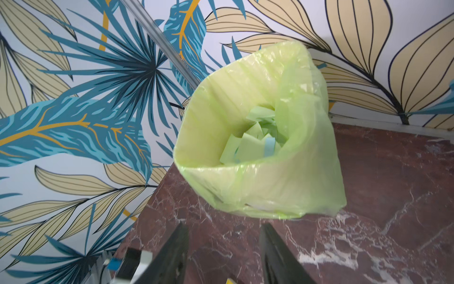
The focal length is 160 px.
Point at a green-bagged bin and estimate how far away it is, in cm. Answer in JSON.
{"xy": [289, 184], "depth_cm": 17.1}
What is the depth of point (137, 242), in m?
0.56
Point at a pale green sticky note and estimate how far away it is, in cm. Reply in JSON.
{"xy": [227, 159], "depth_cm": 34.3}
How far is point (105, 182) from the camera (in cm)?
57.7
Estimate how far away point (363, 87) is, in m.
0.34
